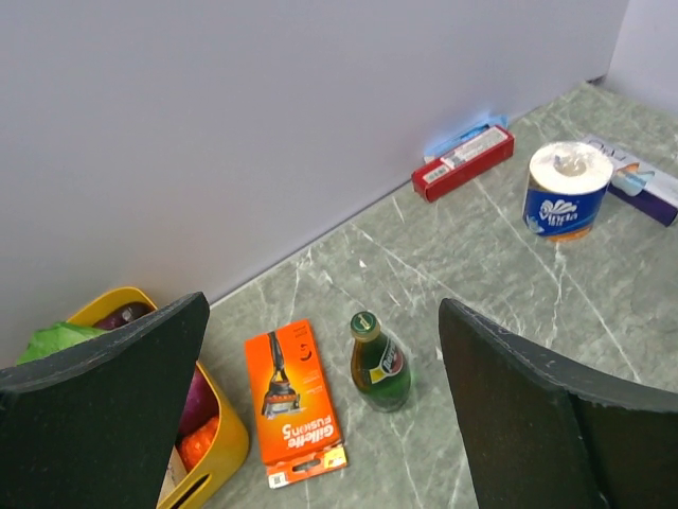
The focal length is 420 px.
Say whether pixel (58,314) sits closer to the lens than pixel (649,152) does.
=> Yes
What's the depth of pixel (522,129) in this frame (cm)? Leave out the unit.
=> 78.3
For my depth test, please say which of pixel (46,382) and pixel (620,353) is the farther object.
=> pixel (620,353)
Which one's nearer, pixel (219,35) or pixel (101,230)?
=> pixel (219,35)
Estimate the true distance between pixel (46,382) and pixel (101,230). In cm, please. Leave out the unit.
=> 52.8
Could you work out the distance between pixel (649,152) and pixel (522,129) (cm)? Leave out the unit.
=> 20.7
